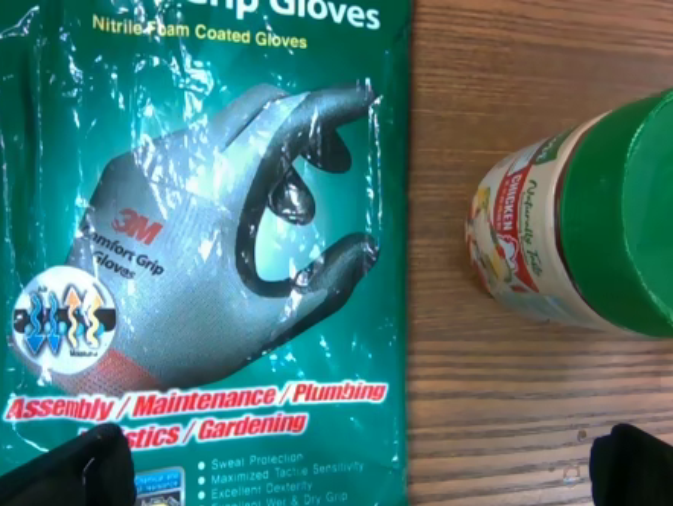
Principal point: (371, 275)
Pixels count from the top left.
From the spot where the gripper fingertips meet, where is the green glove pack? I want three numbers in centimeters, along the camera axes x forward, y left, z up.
[6.1, 5.2, 3.8]

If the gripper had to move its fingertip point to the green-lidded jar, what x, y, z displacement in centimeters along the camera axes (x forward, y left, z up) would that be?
[2.0, -6.7, 4.8]

